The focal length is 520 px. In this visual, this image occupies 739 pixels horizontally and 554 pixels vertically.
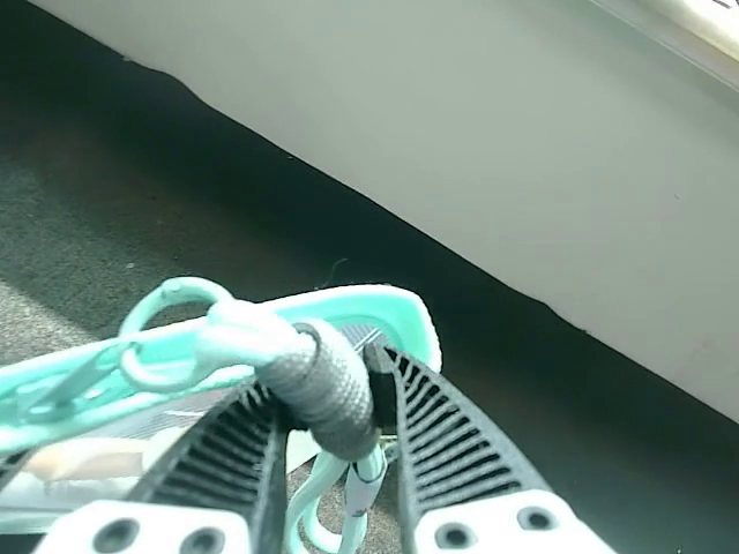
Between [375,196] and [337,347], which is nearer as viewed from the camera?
[337,347]

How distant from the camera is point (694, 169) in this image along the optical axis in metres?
0.355

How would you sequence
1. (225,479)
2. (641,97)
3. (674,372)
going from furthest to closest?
(674,372)
(641,97)
(225,479)

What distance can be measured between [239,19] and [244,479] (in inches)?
16.54

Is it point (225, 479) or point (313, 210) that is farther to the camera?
point (313, 210)

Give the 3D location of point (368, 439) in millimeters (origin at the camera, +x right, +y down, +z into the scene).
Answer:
(-3, 36, 117)

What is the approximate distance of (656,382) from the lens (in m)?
0.479

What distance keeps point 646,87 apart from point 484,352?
224 millimetres

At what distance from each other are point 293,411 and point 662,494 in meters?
0.397

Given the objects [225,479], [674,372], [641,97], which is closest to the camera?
[225,479]

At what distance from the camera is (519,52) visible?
35.4 centimetres

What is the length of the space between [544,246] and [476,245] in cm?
5.8

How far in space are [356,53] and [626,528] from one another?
0.401 meters

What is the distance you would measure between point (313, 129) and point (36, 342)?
0.265m

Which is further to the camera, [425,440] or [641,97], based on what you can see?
[641,97]

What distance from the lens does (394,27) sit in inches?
14.86

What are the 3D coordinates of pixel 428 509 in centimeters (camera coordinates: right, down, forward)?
(0.7, 3.7, 8.3)

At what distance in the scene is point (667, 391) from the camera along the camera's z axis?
476 millimetres

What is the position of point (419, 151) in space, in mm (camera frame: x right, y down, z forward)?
(29, -103, 426)

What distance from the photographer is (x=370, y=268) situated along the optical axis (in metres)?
0.447

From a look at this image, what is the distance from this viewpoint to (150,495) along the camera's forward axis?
83 millimetres

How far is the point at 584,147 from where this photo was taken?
374mm

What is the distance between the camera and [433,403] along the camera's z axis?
0.355ft
